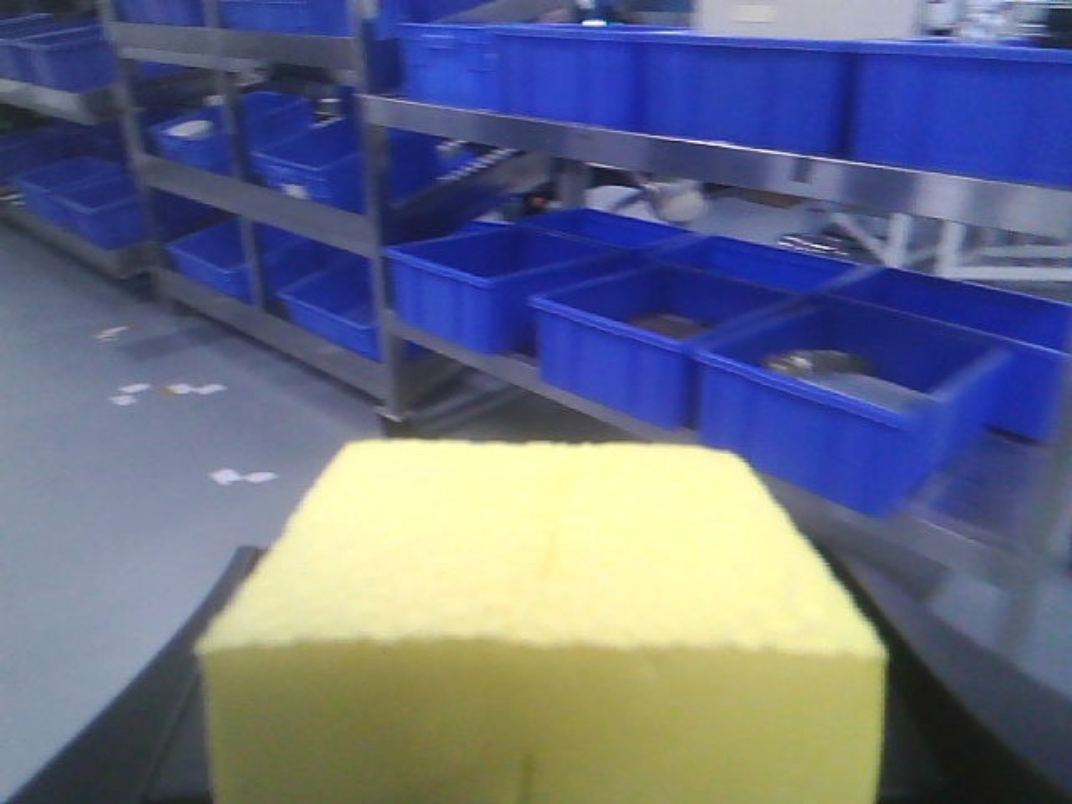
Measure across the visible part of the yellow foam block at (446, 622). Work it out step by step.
Physical size ≈ 6.1 cm
Edge pixels: (213, 622), (870, 622)
Size in pixels = 870 − 213 = 657 px
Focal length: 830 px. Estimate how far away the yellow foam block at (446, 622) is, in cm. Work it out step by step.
Depth = focal length × physical size / size in pixels = 830 × 6.1 / 657 = 7.7 cm
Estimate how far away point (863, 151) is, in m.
1.22
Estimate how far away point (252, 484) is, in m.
1.93
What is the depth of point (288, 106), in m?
2.62
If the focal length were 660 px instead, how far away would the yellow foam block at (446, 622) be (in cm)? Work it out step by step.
Depth = focal length × physical size / size in pixels = 660 × 6.1 / 657 = 6.1 cm
